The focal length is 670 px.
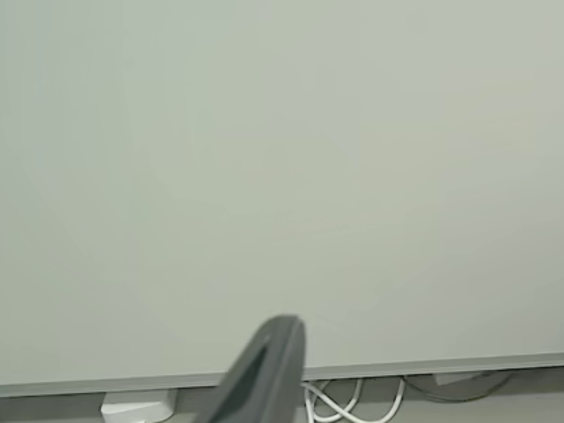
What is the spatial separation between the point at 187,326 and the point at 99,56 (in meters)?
0.330

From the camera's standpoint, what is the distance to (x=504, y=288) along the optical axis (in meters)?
0.751

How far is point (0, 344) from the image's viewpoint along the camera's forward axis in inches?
38.06

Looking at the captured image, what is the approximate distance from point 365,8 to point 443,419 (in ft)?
1.640

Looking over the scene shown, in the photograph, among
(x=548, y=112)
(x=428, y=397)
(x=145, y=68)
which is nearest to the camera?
(x=548, y=112)

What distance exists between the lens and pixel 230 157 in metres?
0.769

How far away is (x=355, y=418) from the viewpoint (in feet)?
2.833

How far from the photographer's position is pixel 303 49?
70.1 centimetres

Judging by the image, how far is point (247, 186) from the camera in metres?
0.777

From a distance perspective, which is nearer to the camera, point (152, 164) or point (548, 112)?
point (548, 112)

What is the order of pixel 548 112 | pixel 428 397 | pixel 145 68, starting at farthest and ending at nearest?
pixel 428 397
pixel 145 68
pixel 548 112

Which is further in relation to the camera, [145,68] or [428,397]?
[428,397]

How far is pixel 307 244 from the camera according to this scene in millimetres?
790

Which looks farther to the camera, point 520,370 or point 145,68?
point 520,370

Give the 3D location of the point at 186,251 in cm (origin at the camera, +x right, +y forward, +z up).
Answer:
(-11.0, 83.5, -5.0)

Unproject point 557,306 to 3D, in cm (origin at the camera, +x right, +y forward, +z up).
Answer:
(32.3, 74.2, -10.9)

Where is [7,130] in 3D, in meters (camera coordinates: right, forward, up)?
(-0.290, 0.822, 0.083)

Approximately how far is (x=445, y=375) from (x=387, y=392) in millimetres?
86

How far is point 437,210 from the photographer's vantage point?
2.402 ft

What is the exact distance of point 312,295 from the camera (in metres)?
0.818

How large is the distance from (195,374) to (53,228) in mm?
247

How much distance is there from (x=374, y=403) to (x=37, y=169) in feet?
1.615

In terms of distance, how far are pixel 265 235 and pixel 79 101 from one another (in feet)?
0.769
